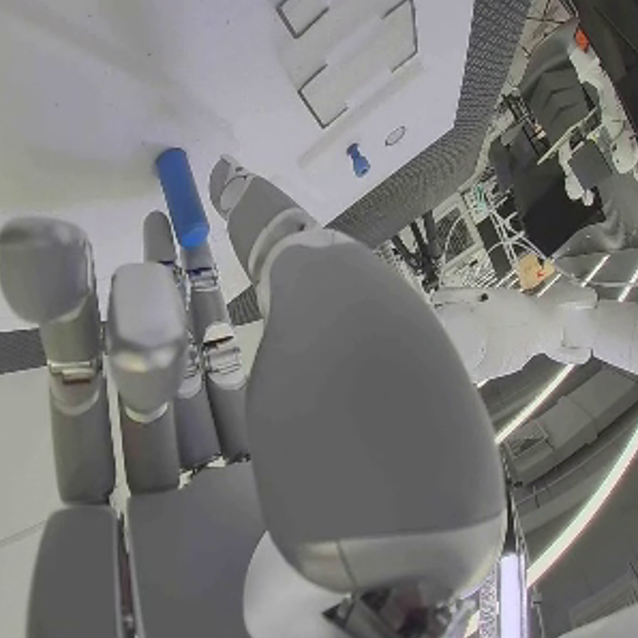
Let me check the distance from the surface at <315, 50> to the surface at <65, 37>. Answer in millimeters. Roughly 108 mm.
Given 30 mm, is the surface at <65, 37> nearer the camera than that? No.
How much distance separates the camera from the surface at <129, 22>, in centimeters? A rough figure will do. Roughly 6 cm.
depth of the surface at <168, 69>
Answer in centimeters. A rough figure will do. Roughly 9 cm.
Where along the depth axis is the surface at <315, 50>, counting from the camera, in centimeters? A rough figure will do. Roughly 11 cm.
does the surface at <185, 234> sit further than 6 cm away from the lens Yes.
